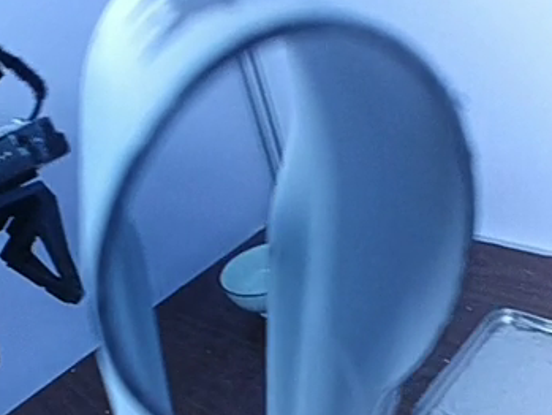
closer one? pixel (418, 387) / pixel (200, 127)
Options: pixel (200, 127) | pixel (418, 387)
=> pixel (418, 387)
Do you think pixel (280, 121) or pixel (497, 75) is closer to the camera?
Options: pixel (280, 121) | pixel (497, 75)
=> pixel (497, 75)
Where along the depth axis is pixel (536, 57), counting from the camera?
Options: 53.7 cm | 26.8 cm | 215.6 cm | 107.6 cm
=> 53.7 cm
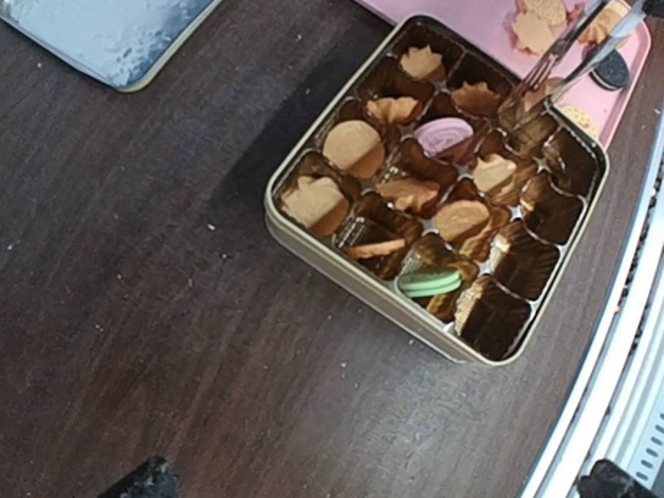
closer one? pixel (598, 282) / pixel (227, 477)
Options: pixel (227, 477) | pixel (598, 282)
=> pixel (227, 477)
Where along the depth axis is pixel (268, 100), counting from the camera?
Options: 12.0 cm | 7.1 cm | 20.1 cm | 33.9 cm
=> 33.9 cm
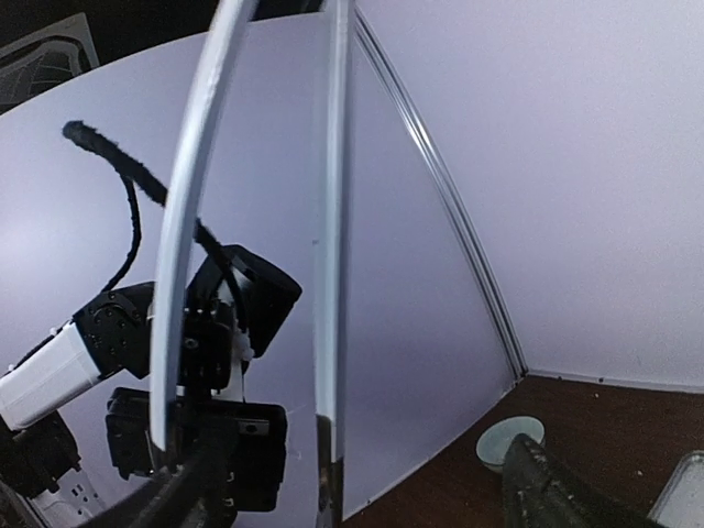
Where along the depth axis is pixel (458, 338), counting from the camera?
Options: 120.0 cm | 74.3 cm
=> 74.3 cm
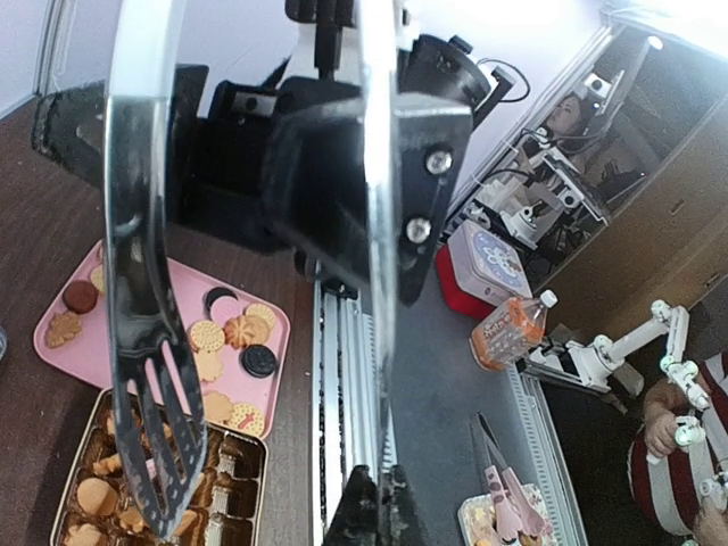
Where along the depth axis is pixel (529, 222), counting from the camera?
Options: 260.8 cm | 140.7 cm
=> 140.7 cm
